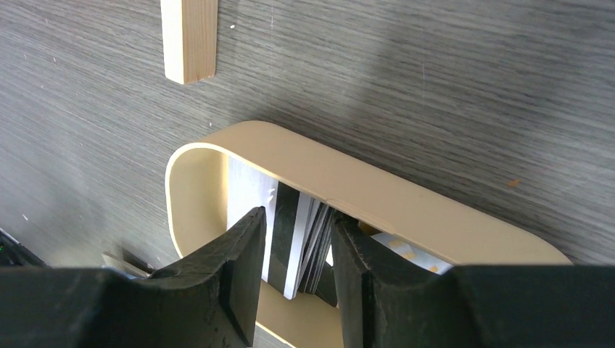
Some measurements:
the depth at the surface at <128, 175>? Depth: 255 mm.
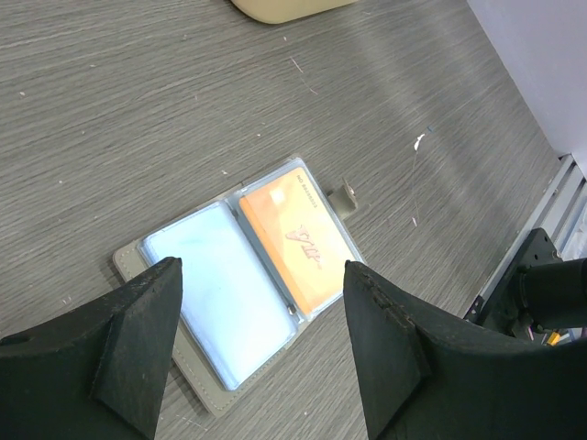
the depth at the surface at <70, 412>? Depth: 64 mm.
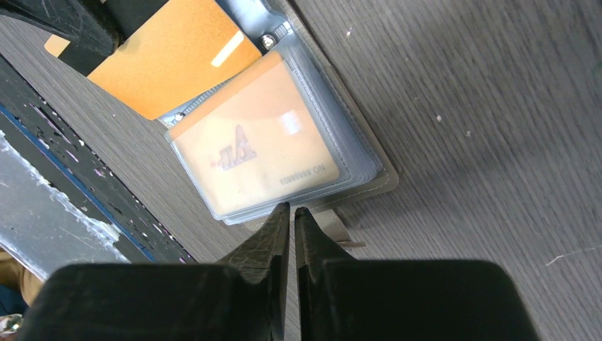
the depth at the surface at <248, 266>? Depth: 76 mm.
